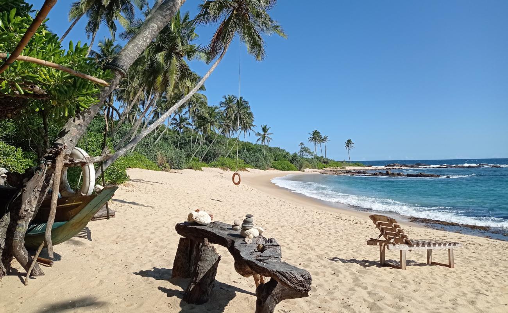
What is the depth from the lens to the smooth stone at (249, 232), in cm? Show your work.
Edge pixels: (240, 234), (259, 232)
True size parallel to the image plane ≈ 22.1 cm
Size in the image = sqrt((259 - 240)^2 + (234 - 232)^2) = 19 px
Focal length ≈ 280 px
Depth = focal length * true size / size in the image = 280 * 22.1 / 19 = 325.7 cm
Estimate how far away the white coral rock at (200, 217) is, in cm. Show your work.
Edge pixels: (187, 214), (213, 219)
True size parallel to the image plane ≈ 33.9 cm
Size in the image = sqrt((213 - 187)^2 + (219 - 214)^2) = 26 px
Depth = focal length * true size / size in the image = 280 * 33.9 / 26 = 365.1 cm
